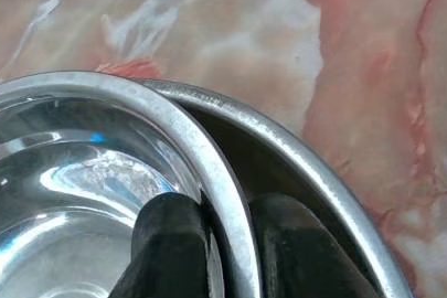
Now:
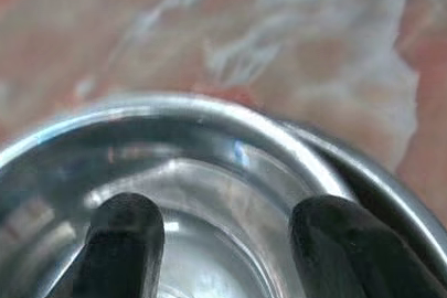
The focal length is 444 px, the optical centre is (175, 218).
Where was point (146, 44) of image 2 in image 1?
[48, 33]
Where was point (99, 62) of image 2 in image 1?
[4, 60]
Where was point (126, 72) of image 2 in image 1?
[30, 66]
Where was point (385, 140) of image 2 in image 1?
[292, 85]
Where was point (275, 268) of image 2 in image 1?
hidden
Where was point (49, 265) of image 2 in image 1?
out of view
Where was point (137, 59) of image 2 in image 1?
[40, 50]
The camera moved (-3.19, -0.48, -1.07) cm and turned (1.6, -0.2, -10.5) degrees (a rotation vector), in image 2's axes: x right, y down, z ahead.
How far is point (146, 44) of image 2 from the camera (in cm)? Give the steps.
Match in image 1: (48, 33)
Lens distortion: small
Without the rotation = (48, 33) rotated by (-1.6, 0.2, 10.5) degrees = (85, 28)
Parallax in x = 85 - 146 = -61 px
Pixels from centre = 85 - 175 = -90 px
Depth = (focal length * move right - pixels from centre * move ahead) / parallax = (444 * (-3.19) - (-90) * (-1.07)) / (-61) = (-1416.36 - 96.3) / (-61) = -1512.66 / (-61) = 24.8 cm
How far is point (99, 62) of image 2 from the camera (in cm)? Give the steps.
Match in image 1: (4, 60)
Lens distortion: small
Without the rotation = (4, 60) rotated by (-1.6, 0.2, 10.5) degrees = (38, 46)
Parallax in x = 38 - 99 = -61 px
Pixels from centre = 38 - 175 = -137 px
Depth = (focal length * move right - pixels from centre * move ahead) / parallax = (444 * (-3.19) - (-137) * (-1.07)) / (-61) = (-1416.36 - 146.59) / (-61) = -1562.95 / (-61) = 25.6 cm
